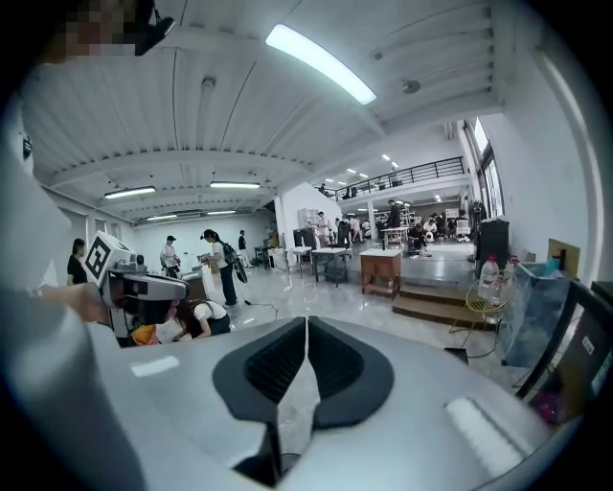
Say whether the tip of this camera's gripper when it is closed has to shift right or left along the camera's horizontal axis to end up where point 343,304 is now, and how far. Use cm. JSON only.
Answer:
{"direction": "right", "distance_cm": 61.2}

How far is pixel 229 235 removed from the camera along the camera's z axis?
546.7cm

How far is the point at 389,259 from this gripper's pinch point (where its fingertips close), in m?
2.309

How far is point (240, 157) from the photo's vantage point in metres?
2.314

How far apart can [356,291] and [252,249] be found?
4359mm

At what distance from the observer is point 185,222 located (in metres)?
4.545

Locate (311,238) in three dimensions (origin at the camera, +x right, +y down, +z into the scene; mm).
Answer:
(155, -247, 4458)

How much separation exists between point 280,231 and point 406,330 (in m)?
4.497

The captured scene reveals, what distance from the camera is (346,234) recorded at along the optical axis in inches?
158.13

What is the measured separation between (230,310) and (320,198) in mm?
4555

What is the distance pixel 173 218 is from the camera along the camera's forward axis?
4.289 metres

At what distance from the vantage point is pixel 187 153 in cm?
173.6

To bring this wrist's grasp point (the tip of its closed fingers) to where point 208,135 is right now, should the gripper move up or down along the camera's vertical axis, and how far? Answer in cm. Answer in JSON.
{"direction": "up", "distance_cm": 170.7}

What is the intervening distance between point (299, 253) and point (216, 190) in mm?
2932

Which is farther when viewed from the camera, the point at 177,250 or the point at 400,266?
the point at 177,250

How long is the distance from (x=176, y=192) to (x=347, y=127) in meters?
4.202

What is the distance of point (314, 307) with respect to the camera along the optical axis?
7.531 feet

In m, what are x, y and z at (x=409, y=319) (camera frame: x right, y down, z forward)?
(1.327, 0.950, 1.526)

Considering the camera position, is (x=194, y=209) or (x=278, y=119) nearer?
(x=278, y=119)

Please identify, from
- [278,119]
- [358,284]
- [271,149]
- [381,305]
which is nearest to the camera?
[278,119]

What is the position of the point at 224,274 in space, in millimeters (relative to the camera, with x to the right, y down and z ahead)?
(-1526, 528, 2462)

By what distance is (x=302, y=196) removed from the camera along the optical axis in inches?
196.54

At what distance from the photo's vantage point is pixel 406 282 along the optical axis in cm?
217.3

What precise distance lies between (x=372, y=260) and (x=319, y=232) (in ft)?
9.254

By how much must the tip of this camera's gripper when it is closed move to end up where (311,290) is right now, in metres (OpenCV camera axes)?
(0.114, 0.884, 2.922)

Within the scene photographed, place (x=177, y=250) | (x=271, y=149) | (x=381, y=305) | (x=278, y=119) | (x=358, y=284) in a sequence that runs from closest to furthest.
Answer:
(x=278, y=119), (x=381, y=305), (x=271, y=149), (x=358, y=284), (x=177, y=250)

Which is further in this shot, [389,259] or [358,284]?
[358,284]
